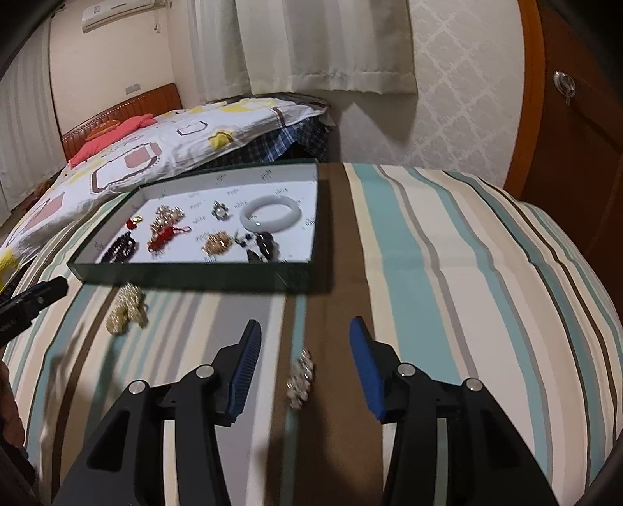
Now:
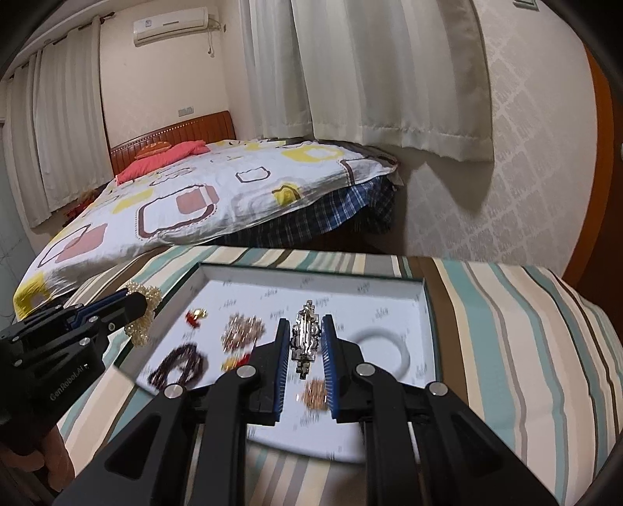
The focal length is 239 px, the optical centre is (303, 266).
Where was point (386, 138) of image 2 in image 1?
[314, 83]
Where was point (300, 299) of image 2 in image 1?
[215, 193]
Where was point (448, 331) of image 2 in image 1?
[341, 195]
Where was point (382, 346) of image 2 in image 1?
[275, 209]
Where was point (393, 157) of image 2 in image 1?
[323, 101]
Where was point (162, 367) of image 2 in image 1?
[104, 259]
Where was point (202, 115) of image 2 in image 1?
[148, 89]
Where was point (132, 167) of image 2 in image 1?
[84, 149]
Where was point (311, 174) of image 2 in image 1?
[244, 121]
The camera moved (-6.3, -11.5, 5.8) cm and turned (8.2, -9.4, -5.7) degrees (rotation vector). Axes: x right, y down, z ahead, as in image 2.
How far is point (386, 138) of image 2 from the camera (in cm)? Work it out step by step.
Match in image 1: (314, 83)
Lens distortion: too large to triangulate
Depth by eye ≈ 70.8 cm
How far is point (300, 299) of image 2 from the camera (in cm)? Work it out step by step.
Match in image 1: (215, 193)
Lens distortion: too large to triangulate
Depth by eye ≈ 30.9 cm
